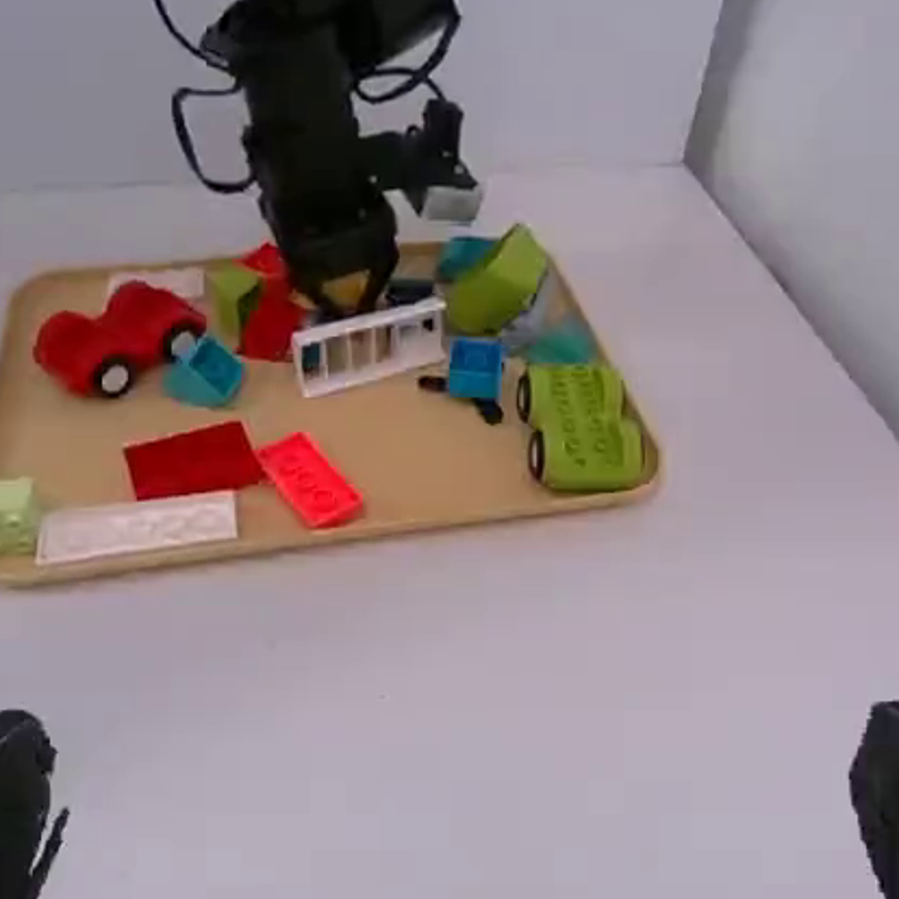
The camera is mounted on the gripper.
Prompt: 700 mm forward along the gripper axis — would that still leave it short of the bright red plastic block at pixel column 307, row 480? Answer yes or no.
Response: no

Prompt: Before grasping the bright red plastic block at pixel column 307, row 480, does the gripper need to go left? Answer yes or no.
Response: yes

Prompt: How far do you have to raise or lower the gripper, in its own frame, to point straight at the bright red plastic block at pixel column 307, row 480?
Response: 147 mm down

